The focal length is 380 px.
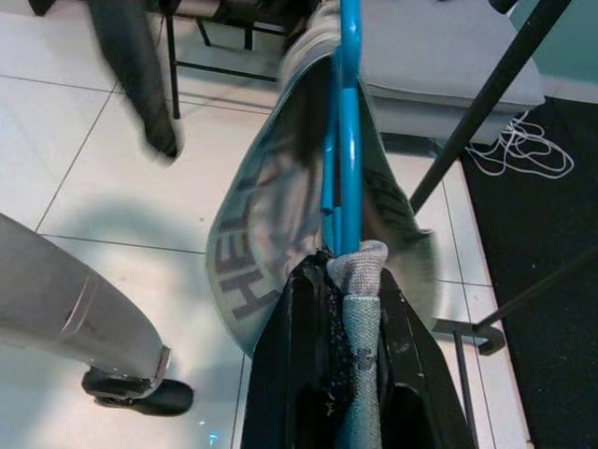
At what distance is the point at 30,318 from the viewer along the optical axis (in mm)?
289

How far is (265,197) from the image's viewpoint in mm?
140

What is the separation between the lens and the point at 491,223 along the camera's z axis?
1077 mm

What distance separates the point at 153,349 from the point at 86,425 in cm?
36.9

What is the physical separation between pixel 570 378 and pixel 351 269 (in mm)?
1059

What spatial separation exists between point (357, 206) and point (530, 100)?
1.051 metres

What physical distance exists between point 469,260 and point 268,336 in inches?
41.41

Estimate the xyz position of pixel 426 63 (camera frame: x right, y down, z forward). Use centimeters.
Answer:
(30.4, -37.7, 89.2)

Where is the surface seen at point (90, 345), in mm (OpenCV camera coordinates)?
(-202, 120, 360)

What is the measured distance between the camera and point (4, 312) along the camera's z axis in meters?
0.270

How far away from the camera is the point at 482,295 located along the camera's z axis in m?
0.964

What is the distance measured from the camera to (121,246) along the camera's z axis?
0.911 meters

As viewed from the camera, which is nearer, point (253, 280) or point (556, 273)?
point (253, 280)

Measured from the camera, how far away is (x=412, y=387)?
0.064m

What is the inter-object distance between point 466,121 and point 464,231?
753mm

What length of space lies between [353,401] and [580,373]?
1.084m

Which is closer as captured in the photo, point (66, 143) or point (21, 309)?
point (21, 309)

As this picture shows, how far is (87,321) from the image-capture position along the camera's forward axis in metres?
0.344

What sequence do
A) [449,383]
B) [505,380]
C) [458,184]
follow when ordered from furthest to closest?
1. [458,184]
2. [505,380]
3. [449,383]

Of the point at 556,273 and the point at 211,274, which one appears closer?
the point at 211,274

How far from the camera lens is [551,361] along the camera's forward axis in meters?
0.883

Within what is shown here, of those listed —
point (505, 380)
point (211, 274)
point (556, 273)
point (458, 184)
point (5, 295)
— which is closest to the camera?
point (211, 274)

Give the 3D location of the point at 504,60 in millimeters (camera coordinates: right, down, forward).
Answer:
(177, -139, 322)
